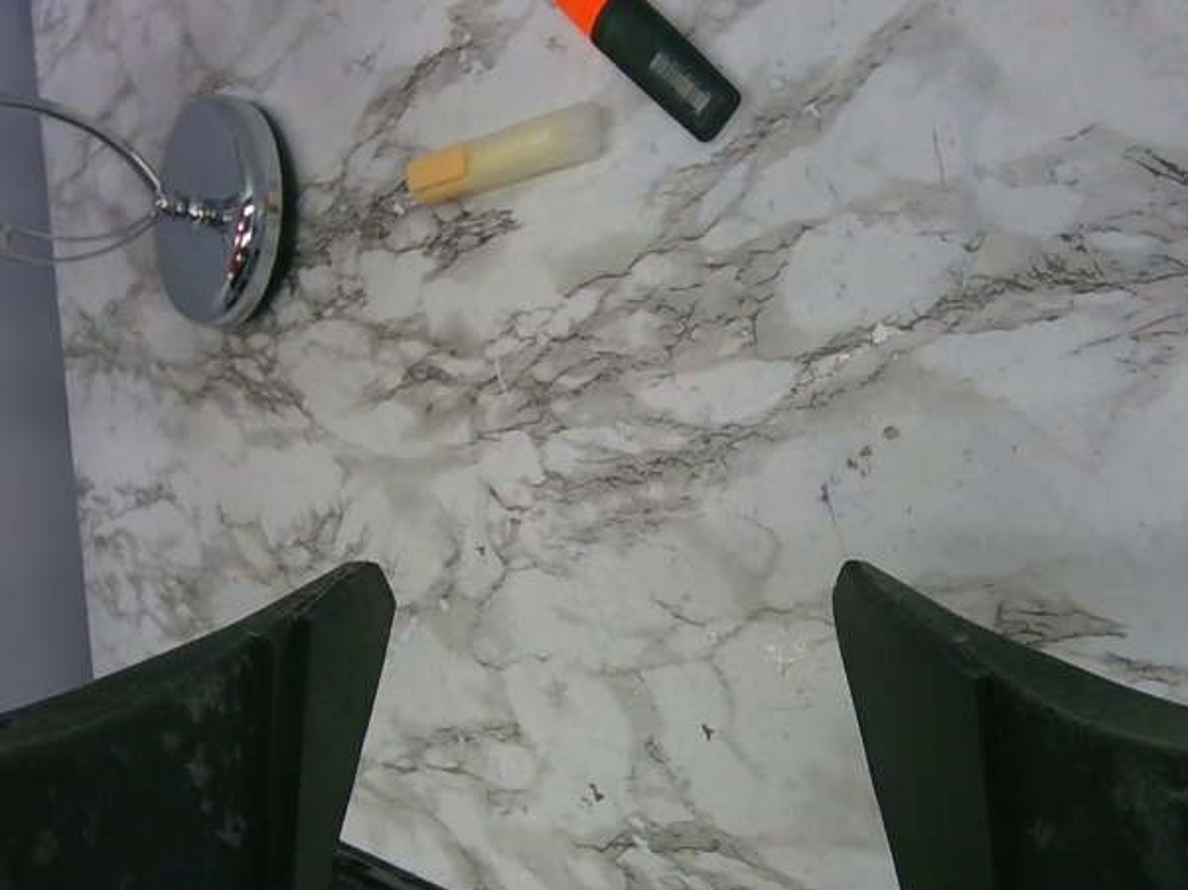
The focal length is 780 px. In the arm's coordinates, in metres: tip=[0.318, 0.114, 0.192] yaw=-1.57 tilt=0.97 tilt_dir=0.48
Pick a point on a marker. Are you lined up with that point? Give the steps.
Marker: at (628, 30)
Going straight down, the gripper lands at: (885, 506)
Offset right in the picture ≈ -0.098 m
Offset up in the picture ≈ 0.198 m
Picture right, in the arm's axes = (cos(yaw), sin(yaw)) = (cos(-1.57), sin(-1.57)) = (0.001, -1.000)
Picture up, in the arm's axes = (-sin(yaw), cos(yaw)) = (1.000, 0.001)
Move = offset right · picture right + offset up · picture up = -0.098 · (0.001, -1.000) + 0.198 · (1.000, 0.001) = (0.198, 0.098) m
Goal = tip + move = (0.318, 0.114) + (0.198, 0.098) = (0.516, 0.212) m
Distance to move = √(0.198² + 0.098²) = 0.221 m
Lined up (within 0.02 m)? 0.221 ≥ 0.02, so no
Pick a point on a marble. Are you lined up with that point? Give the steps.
Marble: at (922, 326)
Going straight down, the gripper lands at: (885, 506)
Offset right in the picture ≈ 0.014 m
Offset up in the picture ≈ 0.066 m
Picture right, in the arm's axes = (cos(yaw), sin(yaw)) = (cos(-1.57), sin(-1.57)) = (0.001, -1.000)
Picture up, in the arm's axes = (-sin(yaw), cos(yaw)) = (1.000, 0.001)
Move = offset right · picture right + offset up · picture up = 0.014 · (0.001, -1.000) + 0.066 · (1.000, 0.001) = (0.066, -0.014) m
Goal = tip + move = (0.318, 0.114) + (0.066, -0.014) = (0.384, 0.100) m
Distance to move = √(0.066² + (-0.014)²) = 0.067 m
Lined up (within 0.02 m)? 0.067 ≥ 0.02, so no
